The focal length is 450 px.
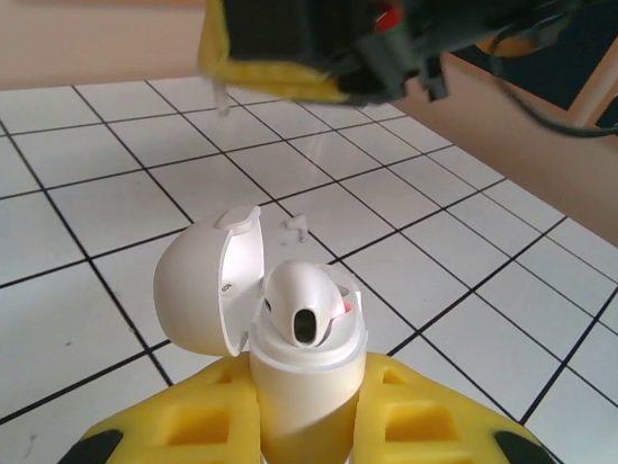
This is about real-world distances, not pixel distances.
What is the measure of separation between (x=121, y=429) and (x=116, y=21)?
61.5 centimetres

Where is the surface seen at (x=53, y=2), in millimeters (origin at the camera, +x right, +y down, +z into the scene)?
(-294, -263, 491)

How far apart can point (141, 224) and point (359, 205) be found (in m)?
0.244

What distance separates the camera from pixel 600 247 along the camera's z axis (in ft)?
1.976

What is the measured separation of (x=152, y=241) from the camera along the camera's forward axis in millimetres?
386

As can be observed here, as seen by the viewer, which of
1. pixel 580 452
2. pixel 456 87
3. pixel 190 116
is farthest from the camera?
pixel 456 87

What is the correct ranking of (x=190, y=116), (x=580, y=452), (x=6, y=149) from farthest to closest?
1. (x=190, y=116)
2. (x=6, y=149)
3. (x=580, y=452)

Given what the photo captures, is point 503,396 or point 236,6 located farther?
point 503,396

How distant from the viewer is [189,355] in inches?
12.30

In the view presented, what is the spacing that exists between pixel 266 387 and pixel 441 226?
49.1 centimetres

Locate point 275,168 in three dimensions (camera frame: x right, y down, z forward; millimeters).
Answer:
(-41, -76, 532)

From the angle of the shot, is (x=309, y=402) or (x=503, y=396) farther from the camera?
(x=503, y=396)

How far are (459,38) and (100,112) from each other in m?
0.477

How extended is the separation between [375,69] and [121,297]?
261 mm

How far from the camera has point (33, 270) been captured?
32.8 centimetres

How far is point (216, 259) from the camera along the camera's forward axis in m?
0.071

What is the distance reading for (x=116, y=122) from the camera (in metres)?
0.513

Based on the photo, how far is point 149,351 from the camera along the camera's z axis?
0.306m

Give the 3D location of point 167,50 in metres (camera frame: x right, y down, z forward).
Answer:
(-0.204, -0.262, 0.625)

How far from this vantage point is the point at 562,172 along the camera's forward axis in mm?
696

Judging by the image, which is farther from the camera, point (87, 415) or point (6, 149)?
point (6, 149)

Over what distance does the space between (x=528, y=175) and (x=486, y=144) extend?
8.4 cm

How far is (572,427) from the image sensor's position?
35.9cm
